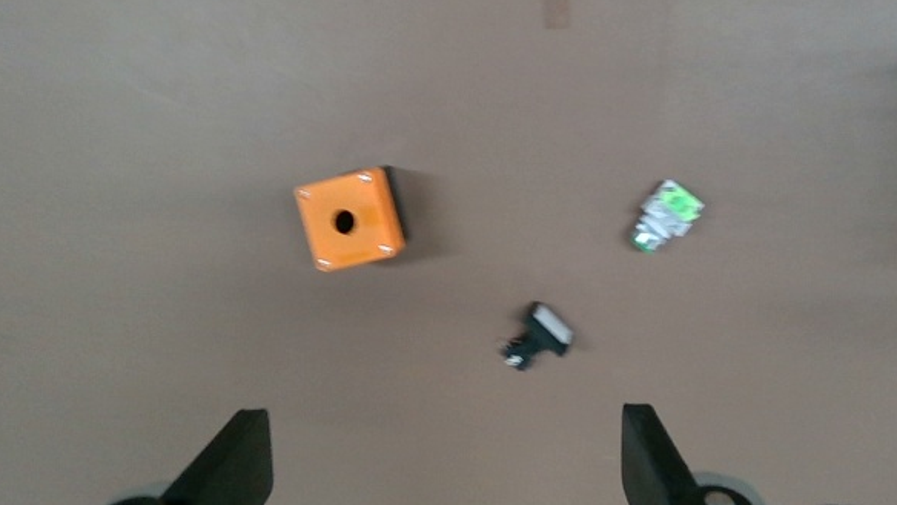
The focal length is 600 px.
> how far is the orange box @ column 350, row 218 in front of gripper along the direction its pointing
Around 36.4 centimetres
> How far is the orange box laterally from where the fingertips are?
Left 11.1 centimetres
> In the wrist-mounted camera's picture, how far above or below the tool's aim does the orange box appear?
Up 1.0 centimetres
